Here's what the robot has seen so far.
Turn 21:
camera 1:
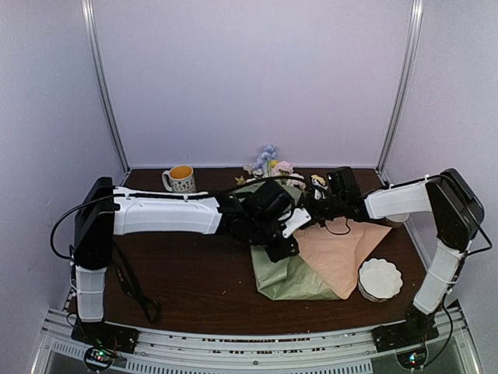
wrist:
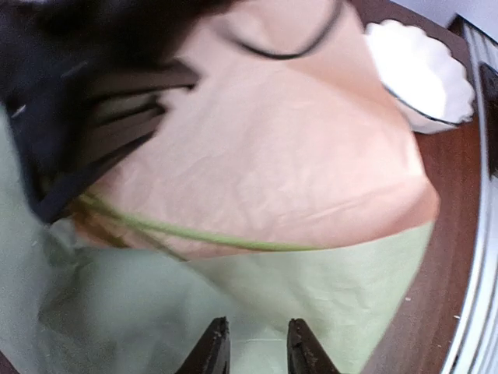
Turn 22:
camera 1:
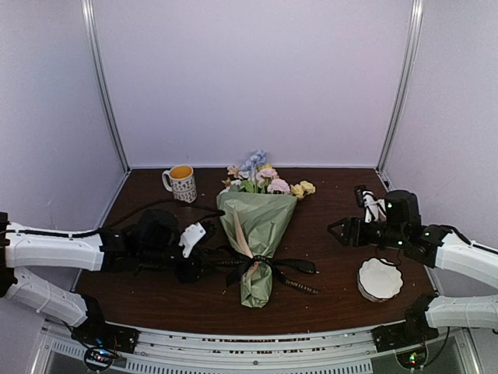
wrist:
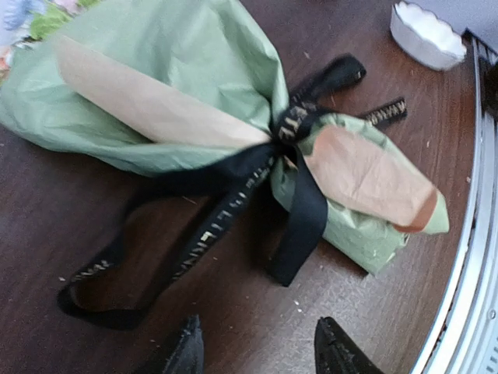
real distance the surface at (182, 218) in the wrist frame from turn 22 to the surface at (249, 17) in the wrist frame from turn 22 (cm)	16.0
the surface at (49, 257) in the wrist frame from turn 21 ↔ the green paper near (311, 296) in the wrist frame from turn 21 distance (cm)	23.6
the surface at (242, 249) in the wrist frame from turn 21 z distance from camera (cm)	19.8
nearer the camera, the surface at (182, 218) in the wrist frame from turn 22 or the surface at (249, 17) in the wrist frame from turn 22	surface at (249, 17) in the wrist frame from turn 22
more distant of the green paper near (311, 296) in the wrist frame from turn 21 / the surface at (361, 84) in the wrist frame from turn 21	surface at (361, 84) in the wrist frame from turn 21
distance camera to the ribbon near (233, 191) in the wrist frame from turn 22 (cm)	17.1
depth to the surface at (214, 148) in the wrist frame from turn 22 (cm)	16.4
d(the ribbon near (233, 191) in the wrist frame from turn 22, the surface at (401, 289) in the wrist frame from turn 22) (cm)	16.1
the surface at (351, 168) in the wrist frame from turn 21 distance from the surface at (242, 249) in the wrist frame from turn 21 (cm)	11.5
